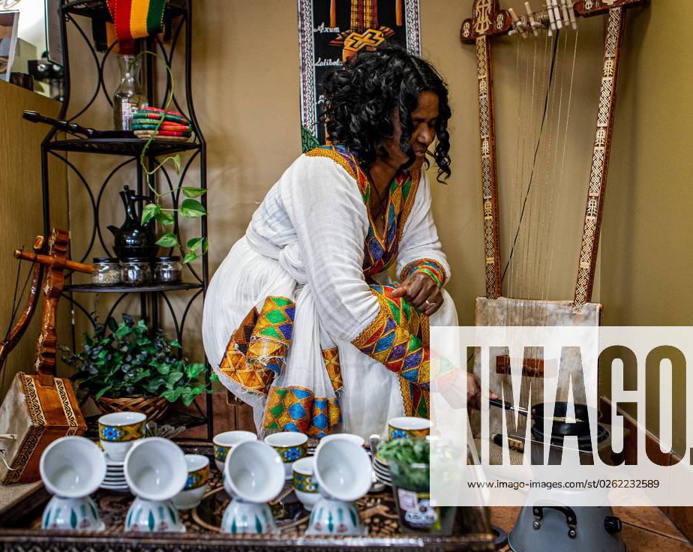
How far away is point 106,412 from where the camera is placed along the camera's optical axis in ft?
7.20

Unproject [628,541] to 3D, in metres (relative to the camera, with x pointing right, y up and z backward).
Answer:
(0.78, -0.74, -1.74)

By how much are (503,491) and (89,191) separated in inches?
75.7

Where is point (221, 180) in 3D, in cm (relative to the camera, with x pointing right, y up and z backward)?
(-52, 40, -264)

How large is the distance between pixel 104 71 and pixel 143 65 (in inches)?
7.2

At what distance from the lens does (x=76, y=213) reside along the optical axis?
264cm

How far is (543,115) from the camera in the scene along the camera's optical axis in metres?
2.56

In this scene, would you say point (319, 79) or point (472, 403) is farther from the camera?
point (319, 79)

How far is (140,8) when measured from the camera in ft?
6.99

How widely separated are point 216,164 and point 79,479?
1.76 metres

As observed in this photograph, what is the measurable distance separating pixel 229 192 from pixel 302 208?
3.34 feet

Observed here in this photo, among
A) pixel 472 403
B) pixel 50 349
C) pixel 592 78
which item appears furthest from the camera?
pixel 592 78

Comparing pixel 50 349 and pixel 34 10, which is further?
pixel 34 10

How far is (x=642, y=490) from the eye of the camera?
2044mm

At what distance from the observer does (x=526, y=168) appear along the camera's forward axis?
8.49 feet

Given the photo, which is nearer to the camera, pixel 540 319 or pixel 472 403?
pixel 472 403

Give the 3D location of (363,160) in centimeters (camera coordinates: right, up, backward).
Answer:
(5, 33, -181)

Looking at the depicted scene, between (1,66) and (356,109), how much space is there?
56.5 inches

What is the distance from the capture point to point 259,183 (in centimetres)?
264

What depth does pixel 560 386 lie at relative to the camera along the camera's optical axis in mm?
2255

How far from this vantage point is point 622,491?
2.07m

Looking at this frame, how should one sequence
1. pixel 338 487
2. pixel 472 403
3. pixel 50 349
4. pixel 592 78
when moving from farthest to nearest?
1. pixel 592 78
2. pixel 50 349
3. pixel 472 403
4. pixel 338 487

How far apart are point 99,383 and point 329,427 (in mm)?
978
